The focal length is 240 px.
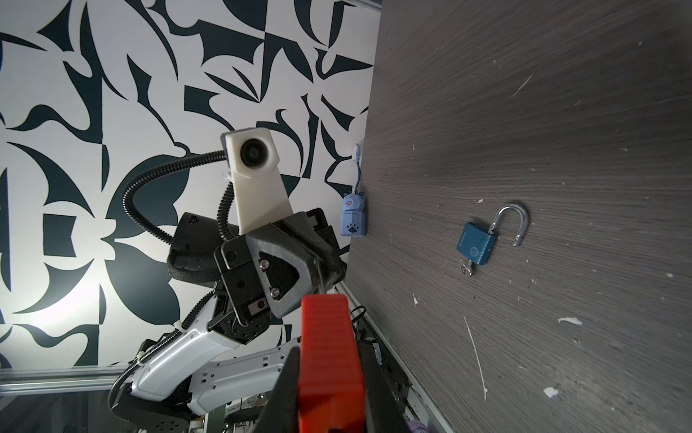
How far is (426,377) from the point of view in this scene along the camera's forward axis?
347mm

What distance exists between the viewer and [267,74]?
2.114 ft

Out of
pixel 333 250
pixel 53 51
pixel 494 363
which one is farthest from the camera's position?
pixel 53 51

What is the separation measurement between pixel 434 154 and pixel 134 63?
693 mm

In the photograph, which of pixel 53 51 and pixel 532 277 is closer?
pixel 532 277

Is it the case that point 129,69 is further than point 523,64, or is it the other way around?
point 129,69

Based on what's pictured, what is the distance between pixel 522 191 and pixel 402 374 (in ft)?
1.004

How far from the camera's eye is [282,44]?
643 mm

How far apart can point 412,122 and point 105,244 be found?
759 mm

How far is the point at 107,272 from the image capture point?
61.0 centimetres

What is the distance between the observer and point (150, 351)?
1.190 feet

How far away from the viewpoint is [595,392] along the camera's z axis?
0.178 m

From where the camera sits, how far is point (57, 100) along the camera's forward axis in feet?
1.766

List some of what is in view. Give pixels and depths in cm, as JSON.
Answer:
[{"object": "open blue padlock", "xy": [478, 244], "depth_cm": 27.2}, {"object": "key", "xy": [467, 269], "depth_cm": 29.2}]

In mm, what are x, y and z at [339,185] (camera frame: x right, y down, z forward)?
(26, -97, 740)

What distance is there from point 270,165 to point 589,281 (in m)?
0.262

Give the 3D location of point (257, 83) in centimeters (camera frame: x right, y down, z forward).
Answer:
(-19.3, -33.6, 64.1)

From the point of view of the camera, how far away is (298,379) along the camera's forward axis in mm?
74
